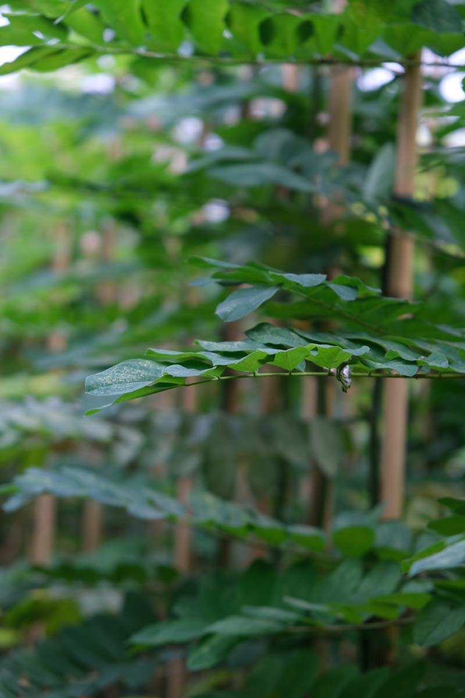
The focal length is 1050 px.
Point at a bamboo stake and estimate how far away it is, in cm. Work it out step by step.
Location: (401, 289)
Edges: (390, 516), (415, 66)
Size in pixels = √((415 − 390)² + (516 − 66)²) = 451 px
True size ≈ 50.2 cm
Distance from the camera = focal length × true size / size in pixels = 1050 × 50.2 / 451 = 116.9 cm
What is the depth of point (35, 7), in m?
0.970
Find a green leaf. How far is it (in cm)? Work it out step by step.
Location: (170, 632)
Edges: (129, 640), (206, 625)
Size in pixels = √((206 − 129)² + (640 − 625)²) = 78 px
True size ≈ 7.7 cm
Distance from the camera = focal length × true size / size in pixels = 1050 × 7.7 / 78 = 103.7 cm
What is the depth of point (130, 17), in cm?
98.2
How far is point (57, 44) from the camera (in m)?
0.986
